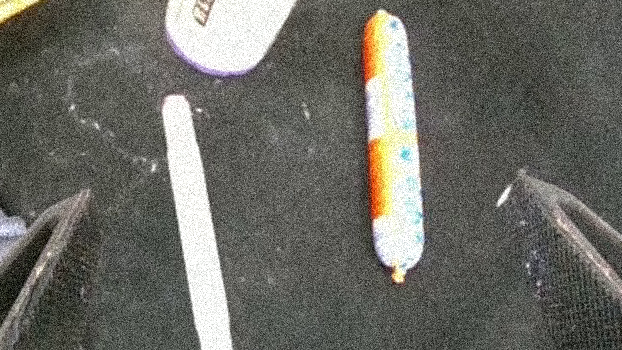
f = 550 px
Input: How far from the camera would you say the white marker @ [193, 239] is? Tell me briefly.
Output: 28 cm.
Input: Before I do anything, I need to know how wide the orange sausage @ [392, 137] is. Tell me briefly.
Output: I'd put it at 3 cm.
